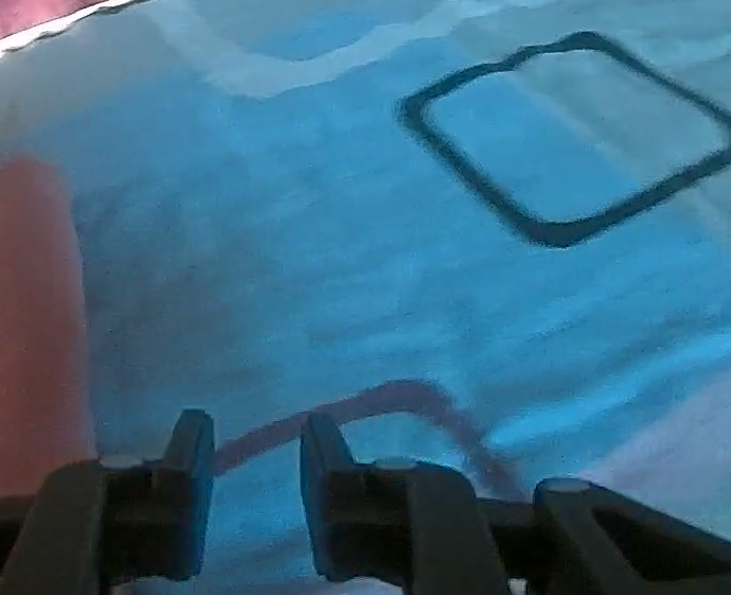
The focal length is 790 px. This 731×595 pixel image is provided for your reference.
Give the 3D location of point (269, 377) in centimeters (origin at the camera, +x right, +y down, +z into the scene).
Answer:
(-2.6, 2.1, 21.1)

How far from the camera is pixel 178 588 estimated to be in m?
0.168

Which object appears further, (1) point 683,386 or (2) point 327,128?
(2) point 327,128

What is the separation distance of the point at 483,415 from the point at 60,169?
0.676ft

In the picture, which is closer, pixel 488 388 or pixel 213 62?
pixel 488 388

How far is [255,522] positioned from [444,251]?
100mm

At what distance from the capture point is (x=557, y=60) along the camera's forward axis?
306 mm

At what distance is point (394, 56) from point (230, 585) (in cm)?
23.5

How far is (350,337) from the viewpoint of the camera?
217 mm

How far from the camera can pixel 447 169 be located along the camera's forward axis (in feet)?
0.872

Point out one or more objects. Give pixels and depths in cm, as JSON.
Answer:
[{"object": "bed", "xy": [592, 53], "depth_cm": 30.6}]

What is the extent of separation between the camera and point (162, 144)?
0.304 metres

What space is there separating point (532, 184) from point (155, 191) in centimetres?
13.5

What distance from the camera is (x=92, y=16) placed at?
421mm

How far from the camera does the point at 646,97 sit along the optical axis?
11.02 inches

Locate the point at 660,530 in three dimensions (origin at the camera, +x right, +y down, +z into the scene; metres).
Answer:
(0.033, 0.026, 0.081)

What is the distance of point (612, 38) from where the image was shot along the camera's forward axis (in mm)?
313
